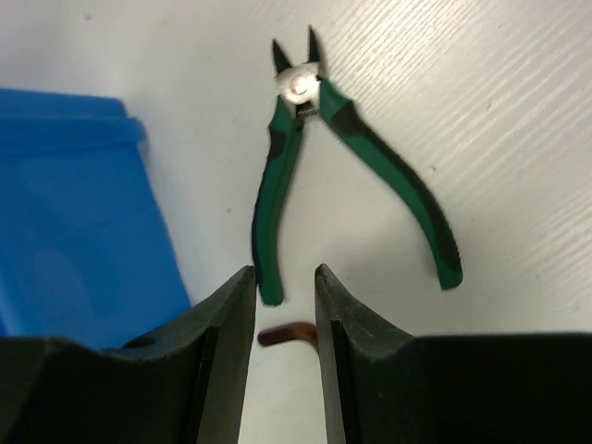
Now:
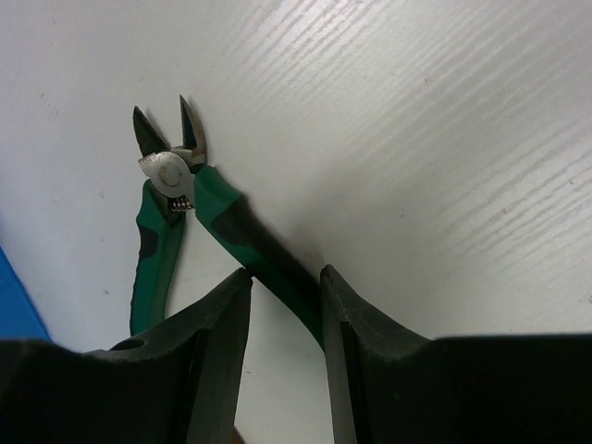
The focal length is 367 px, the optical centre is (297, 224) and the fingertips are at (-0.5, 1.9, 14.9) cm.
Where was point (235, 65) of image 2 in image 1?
out of view
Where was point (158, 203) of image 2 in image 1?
[288, 110]
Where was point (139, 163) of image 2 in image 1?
[274, 79]
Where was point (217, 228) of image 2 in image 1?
[337, 122]
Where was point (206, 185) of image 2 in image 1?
[327, 90]
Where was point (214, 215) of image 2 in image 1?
[332, 113]
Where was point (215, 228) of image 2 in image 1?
[334, 123]
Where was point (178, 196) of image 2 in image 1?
[305, 102]
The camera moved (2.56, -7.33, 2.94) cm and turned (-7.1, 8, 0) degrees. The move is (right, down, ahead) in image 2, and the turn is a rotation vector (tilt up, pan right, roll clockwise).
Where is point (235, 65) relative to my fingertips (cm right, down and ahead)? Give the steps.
Match in image 1: out of view, so can't triangulate
Depth ≈ 13.3 cm
Right of the camera = (x - centre x) × depth / focal length = (235 - 297) × 13.3 / 367 = -2.2 cm
Down from the camera = (y - centre y) × depth / focal length = (65 - 224) × 13.3 / 367 = -5.8 cm
Offset = (right, down, depth) - fingertips = (-2.2, -5.8, 13.3) - (-0.5, 1.9, 14.9) = (-1.7, -7.7, -1.6) cm
Is that point where the fingertips would close? no
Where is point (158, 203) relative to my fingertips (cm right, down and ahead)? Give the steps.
Match in image 1: (288, 110)
Lens distortion: small
Without the rotation = (288, 110) rotated by (7.1, -8, 0) degrees = (234, 56)
Parallax in y = 56 - 203 = -147 px
Pixels from centre = 56 - 224 = -168 px
Depth = (focal length × move down - pixels from centre × move ahead) / parallax = (367 × (-7.33) - (-168) × 2.94) / (-147) = (-2690.11 - (-493.92)) / (-147) = -2196.19 / (-147) = 14.9 cm
Right of the camera = (x - centre x) × depth / focal length = (158 - 297) × 14.9 / 367 = -5.6 cm
Down from the camera = (y - centre y) × depth / focal length = (203 - 224) × 14.9 / 367 = -0.9 cm
Offset = (right, down, depth) - fingertips = (-5.6, -0.9, 14.9) - (-0.5, 1.9, 14.9) = (-5.1, -2.8, 0.0) cm
Is that point where the fingertips would close? no
